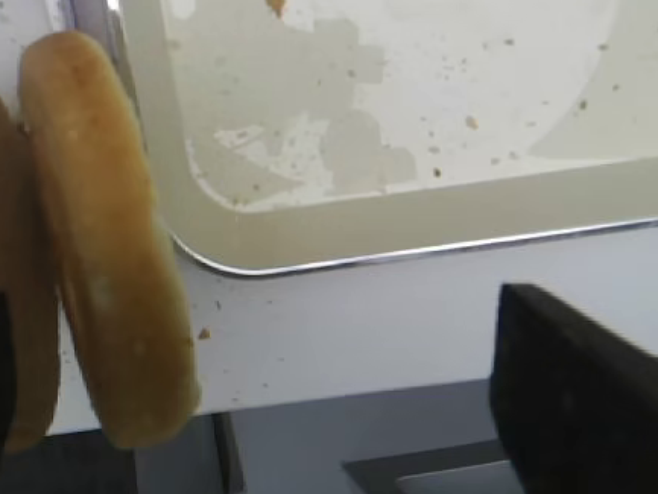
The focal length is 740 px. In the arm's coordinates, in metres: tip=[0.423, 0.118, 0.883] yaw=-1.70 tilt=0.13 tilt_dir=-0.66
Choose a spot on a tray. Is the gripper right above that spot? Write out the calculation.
Tray: at (400, 219)
Going straight down, the gripper lands at: (226, 172)
Error right in the image ≈ 0.050 m
Error up in the image ≈ -0.012 m
Image right, in the arm's axes = (cos(yaw), sin(yaw)) = (cos(-1.70), sin(-1.70)) = (-0.129, -0.992)
Image up, in the arm's axes = (-sin(yaw), cos(yaw)) = (0.992, -0.129)
Move = error right * image right + error up * image up = 0.050 * (-0.129, -0.992) + (-0.012) * (0.992, -0.129) = (-0.018, -0.048) m
Target = tip + move = (0.423, 0.118) + (-0.018, -0.048) = (0.405, 0.070) m
Length of the move = sqrt((-0.018)^2 + (-0.048)^2) = 0.051 m
Lined up (within 0.02 m)? 0.051 >= 0.02, so no
